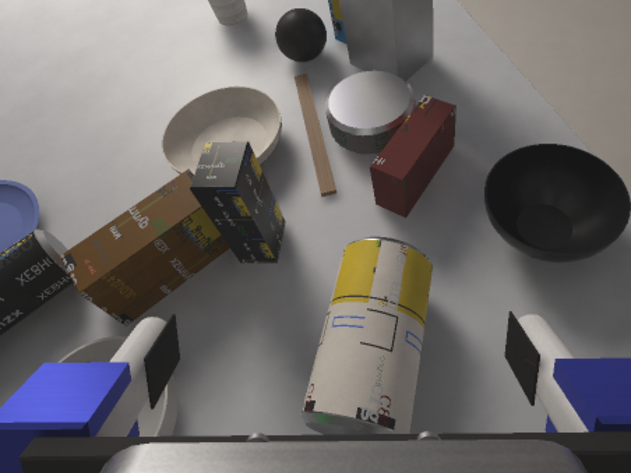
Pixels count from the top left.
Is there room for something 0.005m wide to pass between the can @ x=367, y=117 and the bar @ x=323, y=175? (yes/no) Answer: Yes.
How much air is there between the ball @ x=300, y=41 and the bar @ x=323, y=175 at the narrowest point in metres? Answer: 0.015
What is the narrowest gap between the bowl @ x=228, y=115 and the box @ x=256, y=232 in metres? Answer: 0.037
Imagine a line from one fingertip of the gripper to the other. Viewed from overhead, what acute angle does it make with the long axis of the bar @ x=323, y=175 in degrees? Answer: 78
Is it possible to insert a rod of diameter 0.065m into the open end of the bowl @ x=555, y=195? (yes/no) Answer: Yes.
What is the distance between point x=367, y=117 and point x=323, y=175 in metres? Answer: 0.066
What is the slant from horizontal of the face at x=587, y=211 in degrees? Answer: 43
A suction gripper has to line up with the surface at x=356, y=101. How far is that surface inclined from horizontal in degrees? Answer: 0
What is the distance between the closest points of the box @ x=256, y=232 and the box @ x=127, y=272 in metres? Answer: 0.004
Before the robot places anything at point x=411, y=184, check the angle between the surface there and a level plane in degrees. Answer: 90
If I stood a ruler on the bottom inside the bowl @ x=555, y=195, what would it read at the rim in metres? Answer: 0.042
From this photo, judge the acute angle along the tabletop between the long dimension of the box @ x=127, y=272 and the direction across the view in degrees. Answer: 38
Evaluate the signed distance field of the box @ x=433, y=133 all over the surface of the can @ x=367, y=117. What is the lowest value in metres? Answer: 0.011
